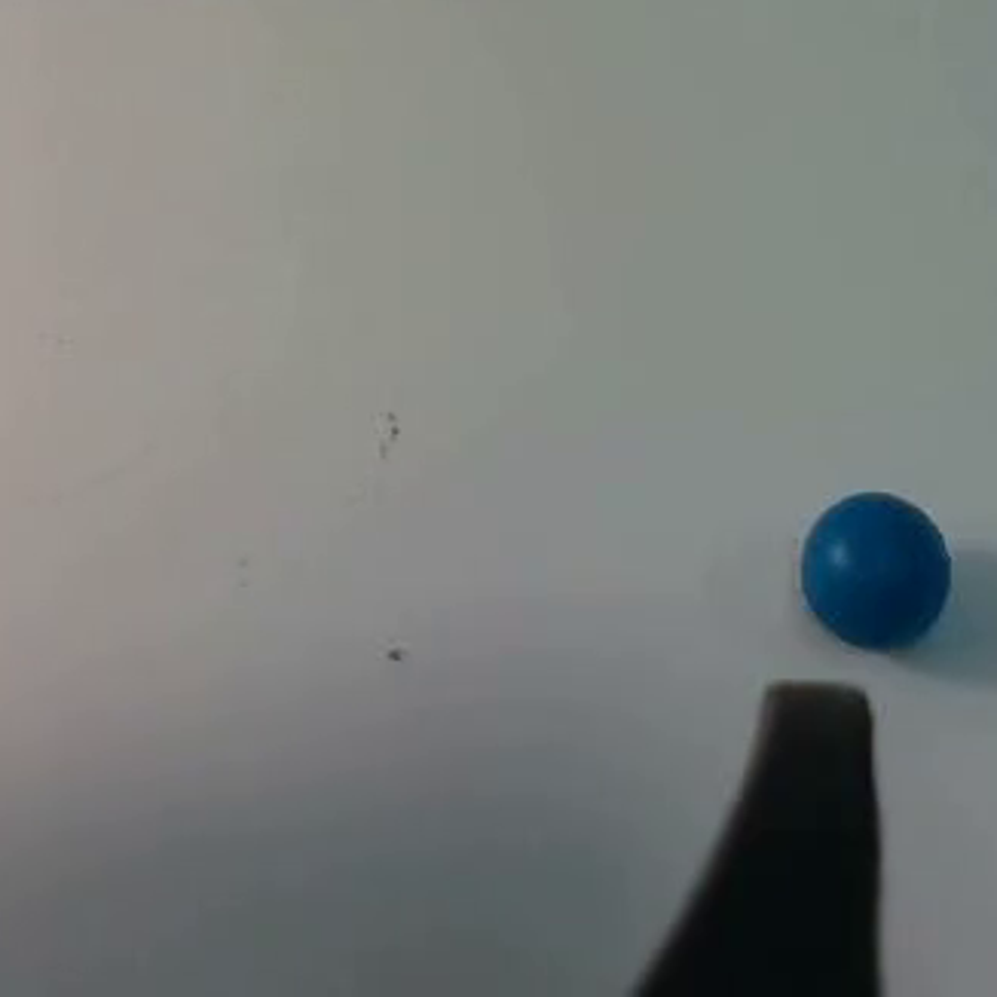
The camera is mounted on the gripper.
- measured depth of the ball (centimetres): 50.5
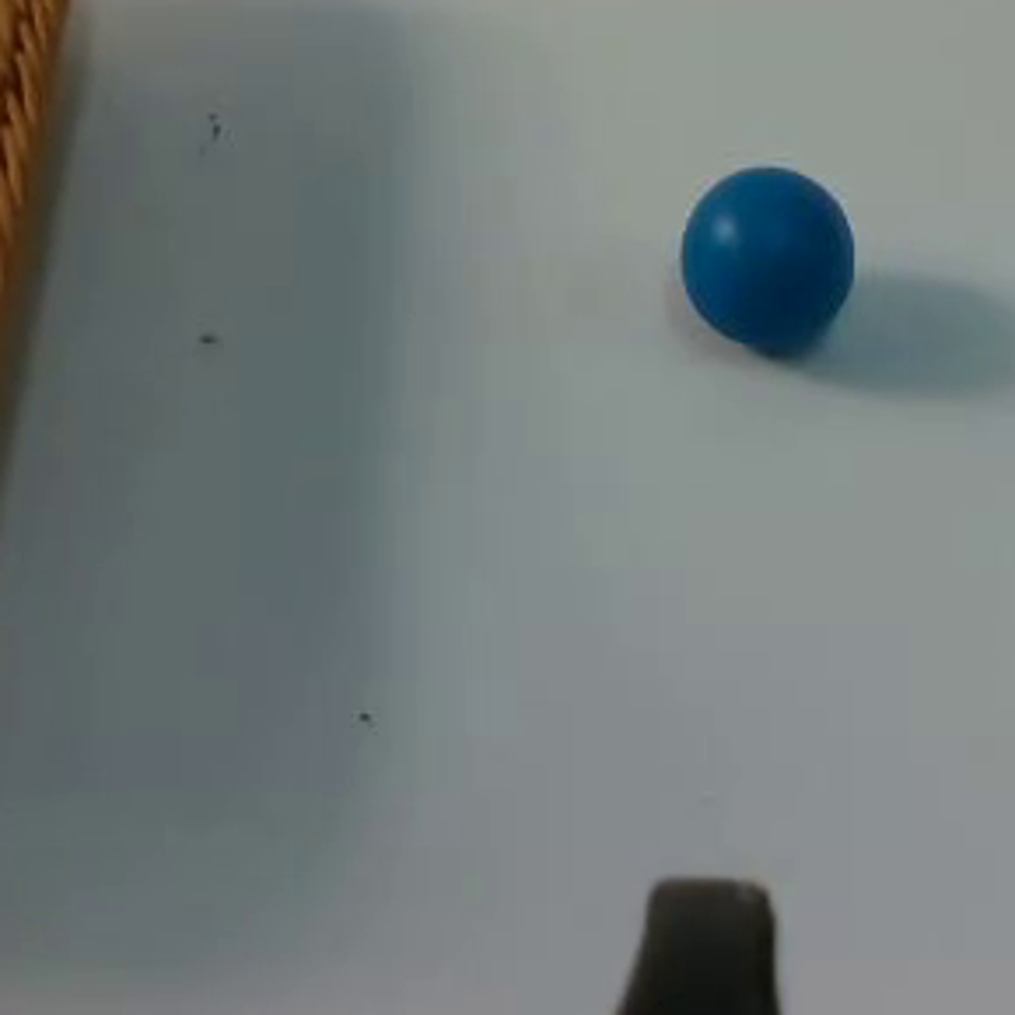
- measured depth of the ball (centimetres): 50.2
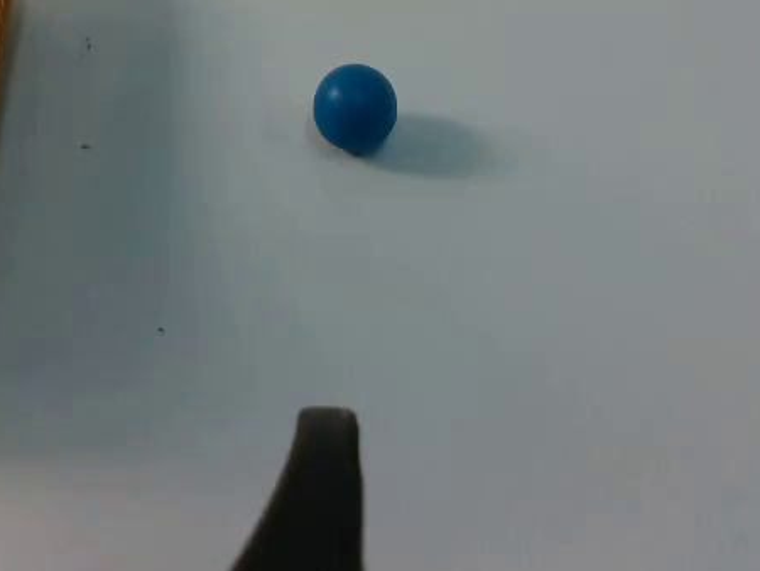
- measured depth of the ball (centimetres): 50.3
